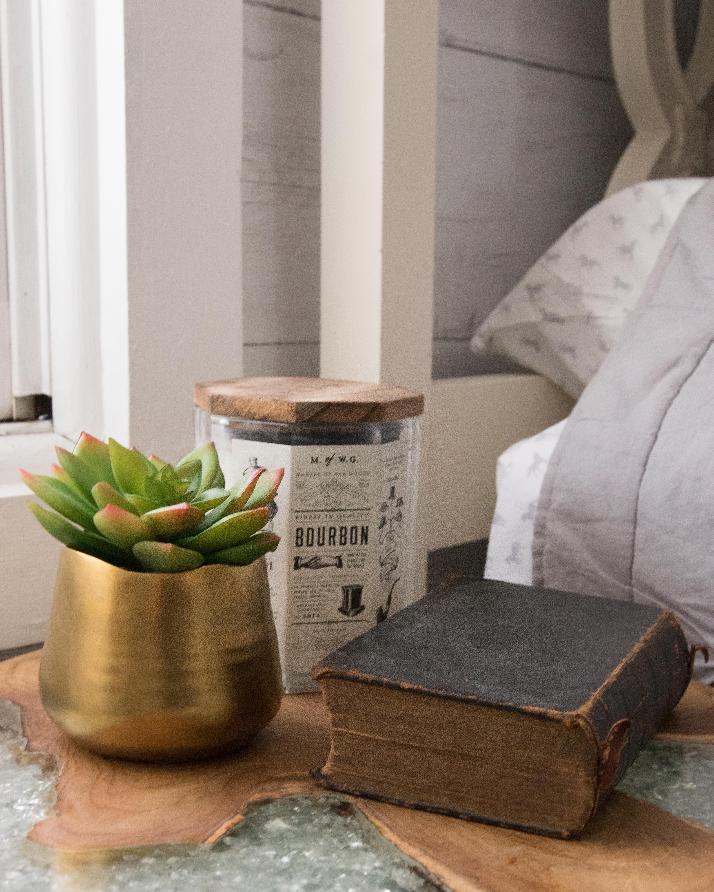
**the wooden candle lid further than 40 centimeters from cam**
Yes.

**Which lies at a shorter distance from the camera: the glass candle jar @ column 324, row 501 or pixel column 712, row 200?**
glass candle jar @ column 324, row 501

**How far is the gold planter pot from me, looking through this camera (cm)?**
56.5

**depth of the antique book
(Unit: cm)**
53.5

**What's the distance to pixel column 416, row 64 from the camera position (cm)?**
82.9

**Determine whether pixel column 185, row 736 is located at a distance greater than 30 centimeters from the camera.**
Yes.

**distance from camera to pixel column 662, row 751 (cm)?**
60.9

